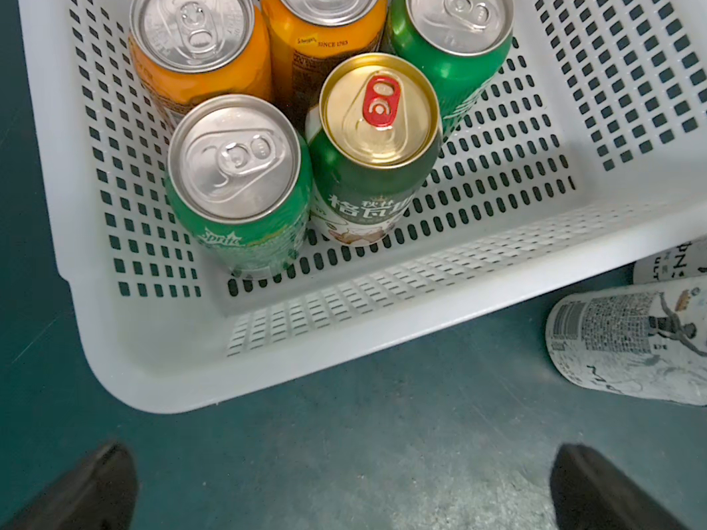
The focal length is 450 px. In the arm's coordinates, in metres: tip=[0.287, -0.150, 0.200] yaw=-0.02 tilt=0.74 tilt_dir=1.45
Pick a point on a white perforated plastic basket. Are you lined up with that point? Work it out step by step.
White perforated plastic basket: pixel (334, 342)
Where the gripper would land if lowered vertically: (318, 389)
Error right in the image ≈ 0.003 m
Error up in the image ≈ 0.025 m
Image right, in the arm's axes = (cos(yaw), sin(yaw)) = (cos(-0.02), sin(-0.02)) = (1.000, -0.020)
Image up, in the arm's axes = (-sin(yaw), cos(yaw)) = (0.020, 1.000)
Move = error right × image right + error up × image up = 0.003 × (1.000, -0.020) + 0.025 × (0.020, 1.000) = (0.004, 0.025) m
Target = tip + move = (0.287, -0.150) + (0.004, 0.025) = (0.291, -0.125) m
Length of the move = √(0.004² + 0.025²) = 0.025 m
Lined up (within 0.02 m)? 0.025 ≥ 0.02, so no
